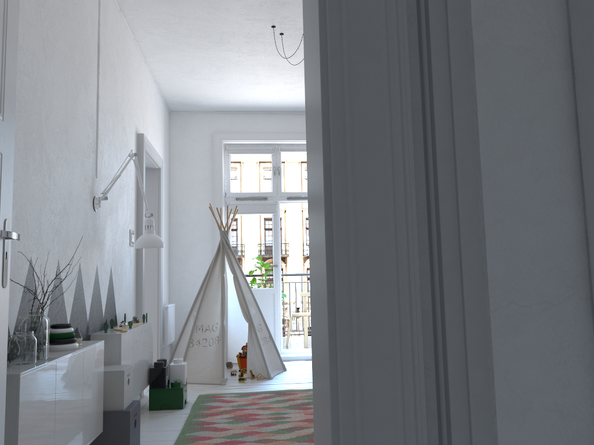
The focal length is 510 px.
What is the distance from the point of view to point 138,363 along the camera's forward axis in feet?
11.3

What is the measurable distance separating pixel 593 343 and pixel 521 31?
0.42m

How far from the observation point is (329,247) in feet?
2.22

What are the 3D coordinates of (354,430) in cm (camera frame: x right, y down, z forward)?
(7, 25, 63)

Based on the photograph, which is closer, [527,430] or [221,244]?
[527,430]

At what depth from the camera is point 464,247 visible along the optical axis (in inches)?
26.4

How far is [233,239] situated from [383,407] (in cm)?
552

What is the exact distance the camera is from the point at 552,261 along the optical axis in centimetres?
66

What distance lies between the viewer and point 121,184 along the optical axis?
148 inches

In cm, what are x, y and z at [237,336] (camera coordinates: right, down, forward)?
(-64, 118, 555)

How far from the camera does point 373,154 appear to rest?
26.3 inches

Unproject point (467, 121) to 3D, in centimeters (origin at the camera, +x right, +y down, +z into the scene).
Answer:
(23, -14, 69)

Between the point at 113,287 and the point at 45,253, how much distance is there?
1198 millimetres

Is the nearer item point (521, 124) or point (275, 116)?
point (521, 124)

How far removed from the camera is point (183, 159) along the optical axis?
19.7 ft

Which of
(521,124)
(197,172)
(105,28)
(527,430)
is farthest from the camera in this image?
(197,172)

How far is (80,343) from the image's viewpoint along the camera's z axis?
8.03 feet

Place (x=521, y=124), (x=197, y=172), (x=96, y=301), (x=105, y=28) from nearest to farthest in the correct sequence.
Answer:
(x=521, y=124) < (x=96, y=301) < (x=105, y=28) < (x=197, y=172)

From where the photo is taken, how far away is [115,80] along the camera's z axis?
11.9 ft

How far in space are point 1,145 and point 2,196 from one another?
0.15 meters

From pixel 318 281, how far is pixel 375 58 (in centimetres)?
32

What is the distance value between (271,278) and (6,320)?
456cm
